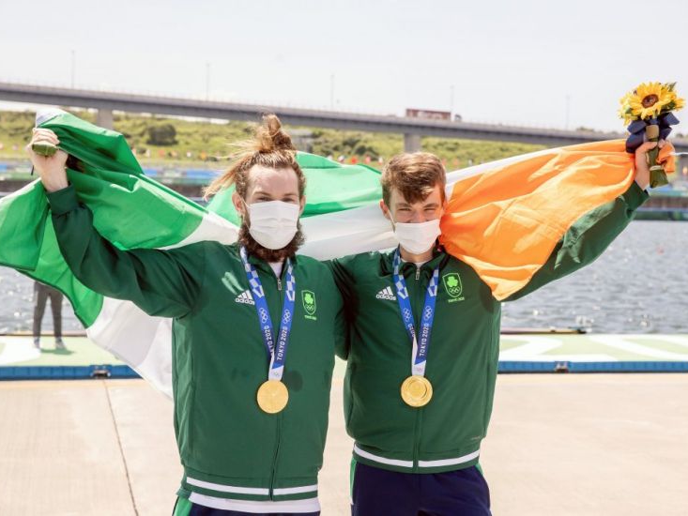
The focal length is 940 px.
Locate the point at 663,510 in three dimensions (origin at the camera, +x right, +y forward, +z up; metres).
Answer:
(1.93, 5.74, -1.53)

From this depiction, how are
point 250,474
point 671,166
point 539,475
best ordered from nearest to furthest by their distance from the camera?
point 250,474, point 671,166, point 539,475

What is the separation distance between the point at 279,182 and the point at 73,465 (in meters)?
3.83

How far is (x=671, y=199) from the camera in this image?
238ft

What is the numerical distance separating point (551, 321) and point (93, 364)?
15.0 metres

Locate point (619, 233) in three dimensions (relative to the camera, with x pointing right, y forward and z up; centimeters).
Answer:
(116, 398, 10)

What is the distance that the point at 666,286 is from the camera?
103 ft

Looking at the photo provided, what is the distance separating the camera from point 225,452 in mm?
3172

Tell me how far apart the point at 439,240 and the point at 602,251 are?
0.66 m

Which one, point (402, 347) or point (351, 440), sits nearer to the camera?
point (402, 347)

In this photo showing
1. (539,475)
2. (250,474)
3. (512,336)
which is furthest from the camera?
(512,336)

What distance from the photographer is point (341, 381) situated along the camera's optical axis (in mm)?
9227

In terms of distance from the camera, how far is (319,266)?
352 centimetres

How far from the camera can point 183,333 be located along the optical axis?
332 cm

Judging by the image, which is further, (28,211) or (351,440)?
(351,440)

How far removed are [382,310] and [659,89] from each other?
142 centimetres

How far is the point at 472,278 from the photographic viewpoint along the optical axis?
12.3 ft

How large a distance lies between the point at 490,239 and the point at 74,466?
12.3 feet

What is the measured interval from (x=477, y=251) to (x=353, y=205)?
2.53ft

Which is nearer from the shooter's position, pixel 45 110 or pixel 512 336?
pixel 45 110

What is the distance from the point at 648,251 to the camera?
47.4m

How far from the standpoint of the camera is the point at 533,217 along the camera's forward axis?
160 inches

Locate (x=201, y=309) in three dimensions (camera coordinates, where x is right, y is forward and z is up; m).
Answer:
(-0.49, 3.25, -0.18)
